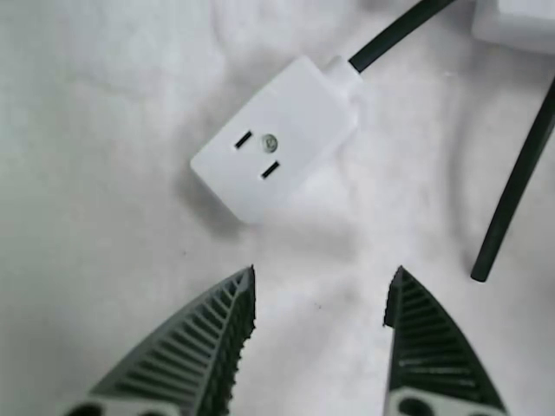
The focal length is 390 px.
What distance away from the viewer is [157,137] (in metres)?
0.123

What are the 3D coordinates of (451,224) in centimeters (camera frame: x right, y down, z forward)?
(5.5, 0.7, 12.1)

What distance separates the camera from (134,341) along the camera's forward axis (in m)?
0.137

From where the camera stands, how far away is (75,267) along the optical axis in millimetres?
135

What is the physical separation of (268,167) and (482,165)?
0.064m

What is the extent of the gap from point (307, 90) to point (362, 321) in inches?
3.02

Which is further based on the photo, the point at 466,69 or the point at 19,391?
the point at 19,391

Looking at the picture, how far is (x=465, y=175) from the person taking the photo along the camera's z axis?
0.386 feet

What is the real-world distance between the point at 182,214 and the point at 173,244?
11mm

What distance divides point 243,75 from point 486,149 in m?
0.074

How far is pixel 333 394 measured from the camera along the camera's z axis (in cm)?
13.6

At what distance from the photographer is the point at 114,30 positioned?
0.117m

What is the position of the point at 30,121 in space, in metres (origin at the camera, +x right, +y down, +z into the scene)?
(-0.076, -0.026, 0.125)

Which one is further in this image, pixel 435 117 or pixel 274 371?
pixel 274 371

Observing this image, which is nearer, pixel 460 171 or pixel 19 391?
pixel 460 171

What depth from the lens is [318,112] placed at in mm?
100

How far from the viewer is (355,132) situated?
117 millimetres

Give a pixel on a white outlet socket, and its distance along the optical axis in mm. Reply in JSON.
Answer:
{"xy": [275, 146], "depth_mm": 103}
